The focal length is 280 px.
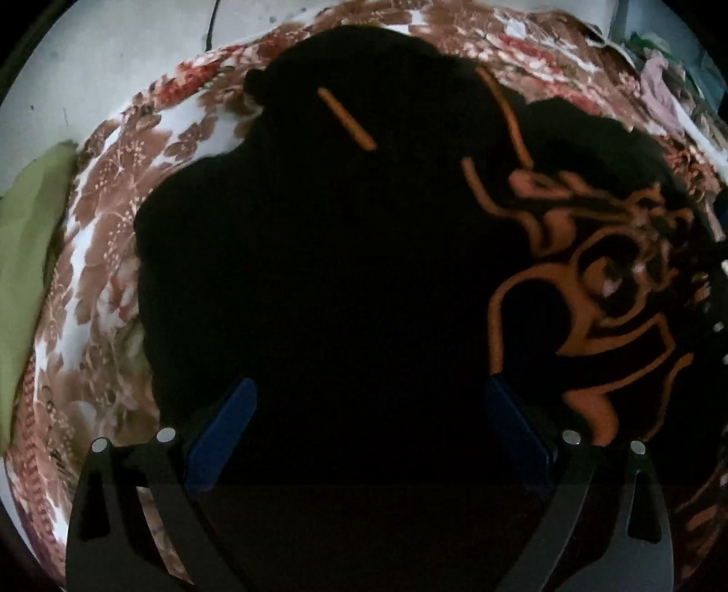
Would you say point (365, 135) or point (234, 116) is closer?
point (365, 135)

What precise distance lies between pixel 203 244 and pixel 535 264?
18.4cm

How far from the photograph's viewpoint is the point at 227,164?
0.168 meters

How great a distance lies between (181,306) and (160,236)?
59 millimetres

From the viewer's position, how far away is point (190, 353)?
12.2 cm

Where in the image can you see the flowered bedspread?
(100, 255)

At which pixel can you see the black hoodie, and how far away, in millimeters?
[319,273], 134 millimeters

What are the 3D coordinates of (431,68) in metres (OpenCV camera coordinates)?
(0.064, -0.235, 0.206)

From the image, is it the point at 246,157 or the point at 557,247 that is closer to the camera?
the point at 557,247

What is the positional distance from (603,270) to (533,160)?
3.92 inches

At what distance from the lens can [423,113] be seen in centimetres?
18.6

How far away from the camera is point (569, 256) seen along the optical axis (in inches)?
4.75

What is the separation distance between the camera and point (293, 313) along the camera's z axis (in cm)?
12.8

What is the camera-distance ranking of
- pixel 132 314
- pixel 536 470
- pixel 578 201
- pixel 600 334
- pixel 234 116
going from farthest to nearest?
1. pixel 234 116
2. pixel 132 314
3. pixel 578 201
4. pixel 600 334
5. pixel 536 470

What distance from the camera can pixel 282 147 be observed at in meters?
0.168

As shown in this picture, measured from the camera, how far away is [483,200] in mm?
145

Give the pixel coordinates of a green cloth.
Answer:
(27, 255)

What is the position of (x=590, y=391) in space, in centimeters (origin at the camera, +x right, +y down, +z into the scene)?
(11.0, 4.5, 10.1)

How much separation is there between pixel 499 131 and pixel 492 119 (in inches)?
0.62

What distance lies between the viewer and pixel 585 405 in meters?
0.099
